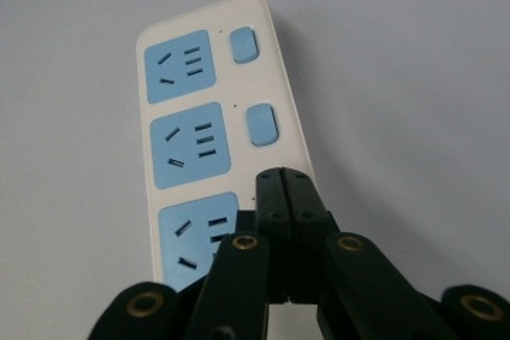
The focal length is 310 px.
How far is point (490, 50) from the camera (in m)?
0.143
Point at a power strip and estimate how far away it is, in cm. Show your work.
Position in the image: (223, 133)
Edge pixels: (143, 150), (303, 136)
Size in pixels = √((303 - 143)² + (150 - 136)²) = 161 px
Real size ≈ 7.0 cm
Depth = focal length × real size / size in pixels = 310 × 7.0 / 161 = 13.5 cm
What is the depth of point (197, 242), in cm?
12.0
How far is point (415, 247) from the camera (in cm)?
12.8
